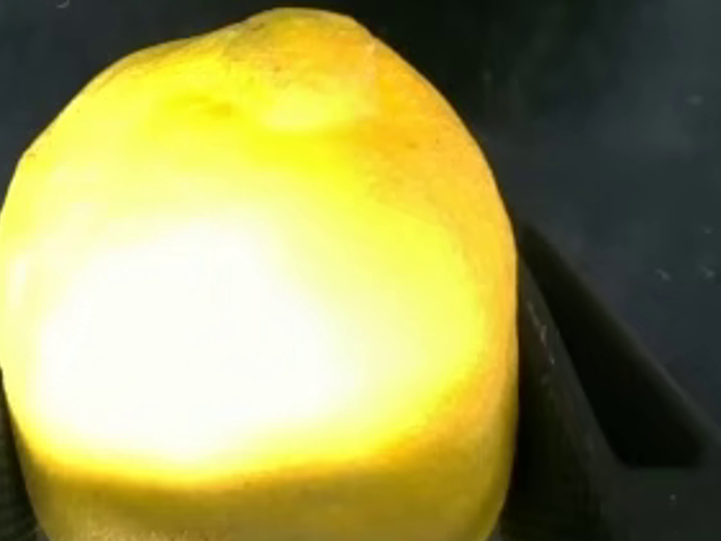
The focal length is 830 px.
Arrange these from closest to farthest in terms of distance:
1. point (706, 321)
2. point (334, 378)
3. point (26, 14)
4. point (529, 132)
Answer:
point (334, 378)
point (26, 14)
point (529, 132)
point (706, 321)

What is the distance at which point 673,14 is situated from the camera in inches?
6.01

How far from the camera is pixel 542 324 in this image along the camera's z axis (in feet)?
0.32

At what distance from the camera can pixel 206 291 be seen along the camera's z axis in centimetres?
7.7

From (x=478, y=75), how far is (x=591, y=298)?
0.185 ft

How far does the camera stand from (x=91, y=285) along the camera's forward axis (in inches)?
3.03

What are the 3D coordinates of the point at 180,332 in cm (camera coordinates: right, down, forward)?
(-1.7, 0.6, 7.7)

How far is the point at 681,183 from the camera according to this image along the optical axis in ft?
0.57

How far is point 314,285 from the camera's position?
78 millimetres

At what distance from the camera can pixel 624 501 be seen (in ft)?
0.27

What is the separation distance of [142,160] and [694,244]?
0.440ft

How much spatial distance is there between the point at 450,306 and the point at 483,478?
1.9cm

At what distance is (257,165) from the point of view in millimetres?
80

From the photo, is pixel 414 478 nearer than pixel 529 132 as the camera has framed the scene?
Yes

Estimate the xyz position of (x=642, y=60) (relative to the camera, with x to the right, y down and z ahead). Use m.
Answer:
(0.047, -0.036, 0.156)

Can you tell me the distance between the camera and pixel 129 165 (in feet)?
0.26

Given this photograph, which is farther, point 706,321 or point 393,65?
point 706,321

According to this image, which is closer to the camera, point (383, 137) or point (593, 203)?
point (383, 137)

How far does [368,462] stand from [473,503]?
0.048ft

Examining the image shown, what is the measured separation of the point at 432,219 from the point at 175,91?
0.03m

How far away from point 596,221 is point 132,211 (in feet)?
0.38

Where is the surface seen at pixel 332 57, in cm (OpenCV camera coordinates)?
(-0.3, -2.2, 8.8)

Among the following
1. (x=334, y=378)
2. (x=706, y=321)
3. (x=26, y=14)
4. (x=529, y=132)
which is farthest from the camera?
(x=706, y=321)
